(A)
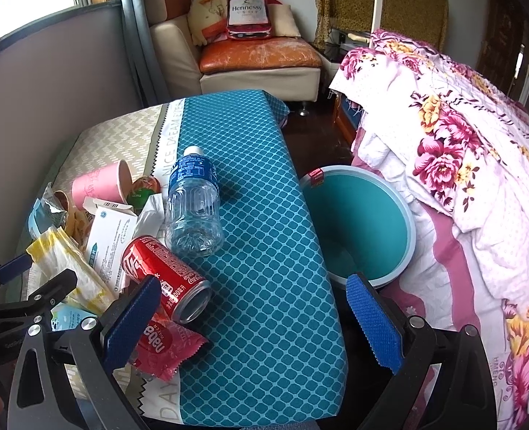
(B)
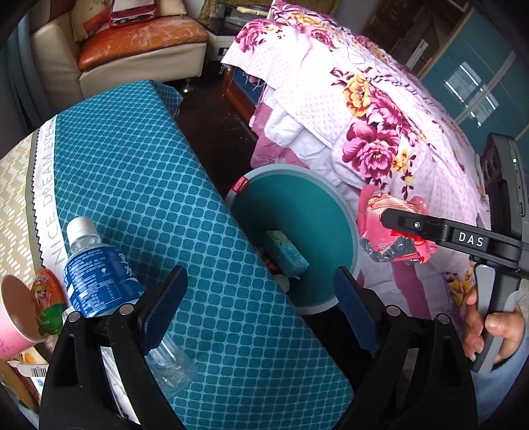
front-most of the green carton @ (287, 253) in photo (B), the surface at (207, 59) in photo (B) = the green carton @ (287, 253) in photo (B)
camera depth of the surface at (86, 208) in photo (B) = 164 millimetres
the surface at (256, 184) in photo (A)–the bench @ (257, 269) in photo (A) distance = 128 millimetres
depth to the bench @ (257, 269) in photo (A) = 249 millimetres
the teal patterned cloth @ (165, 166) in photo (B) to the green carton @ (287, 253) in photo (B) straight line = 319 millimetres
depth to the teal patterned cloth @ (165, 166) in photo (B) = 211 millimetres
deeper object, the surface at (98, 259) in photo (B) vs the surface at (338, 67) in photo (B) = the surface at (338, 67) in photo (B)
